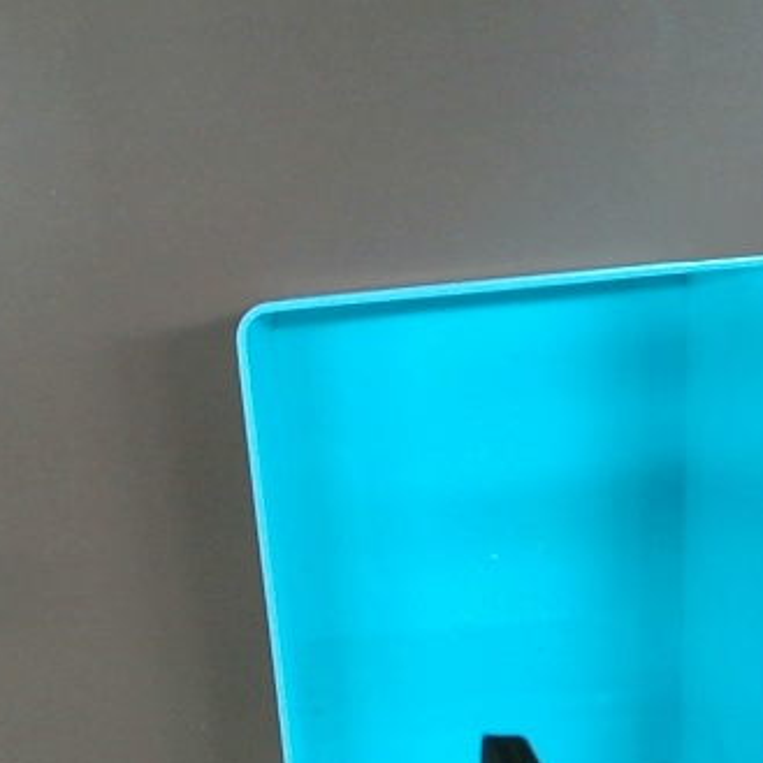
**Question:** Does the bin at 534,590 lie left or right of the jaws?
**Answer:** That's right.

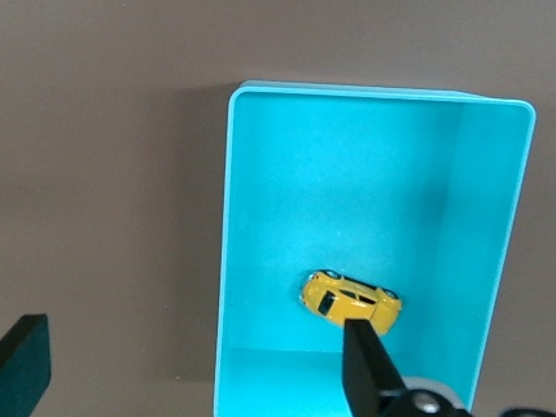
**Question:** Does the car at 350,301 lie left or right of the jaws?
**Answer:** That's right.

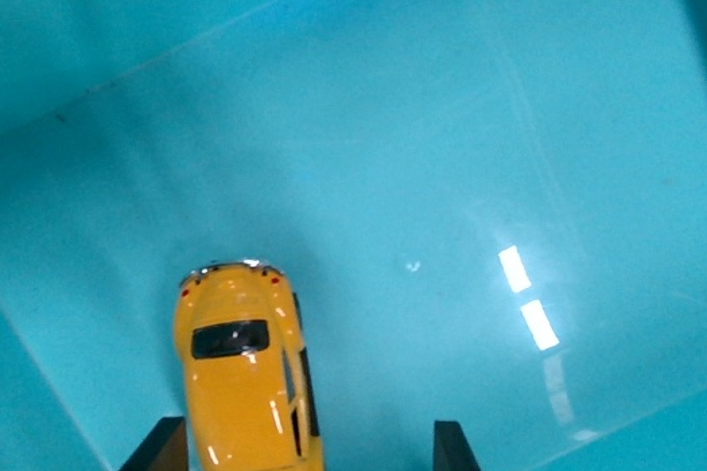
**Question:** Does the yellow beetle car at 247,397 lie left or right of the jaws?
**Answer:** That's left.

